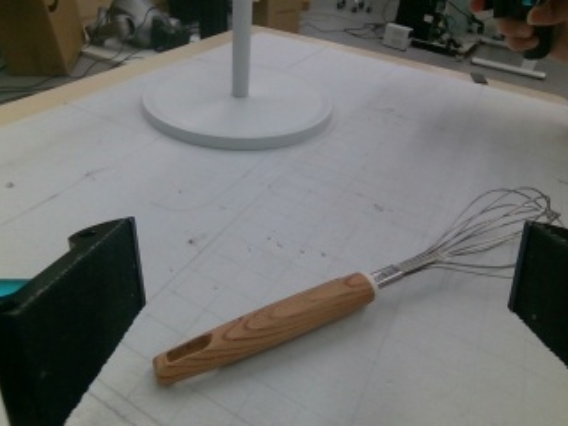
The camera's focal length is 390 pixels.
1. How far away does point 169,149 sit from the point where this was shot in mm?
353
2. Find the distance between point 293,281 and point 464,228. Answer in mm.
150
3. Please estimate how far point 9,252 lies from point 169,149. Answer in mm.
154
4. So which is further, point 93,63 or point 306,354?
point 93,63
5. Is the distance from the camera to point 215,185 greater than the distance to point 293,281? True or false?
true
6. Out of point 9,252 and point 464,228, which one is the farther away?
point 464,228
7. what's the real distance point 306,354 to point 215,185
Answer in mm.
163
